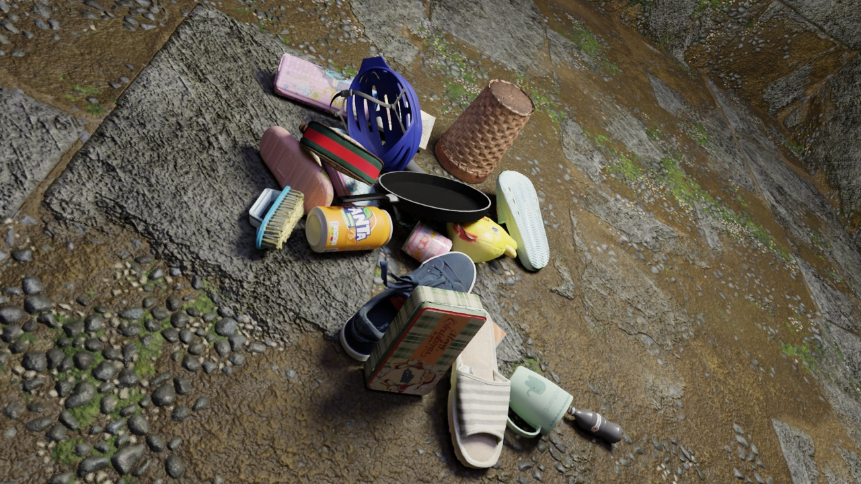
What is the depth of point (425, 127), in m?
1.374
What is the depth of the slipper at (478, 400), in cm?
100.8
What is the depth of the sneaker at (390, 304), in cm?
102.1
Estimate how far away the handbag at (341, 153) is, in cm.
113.1
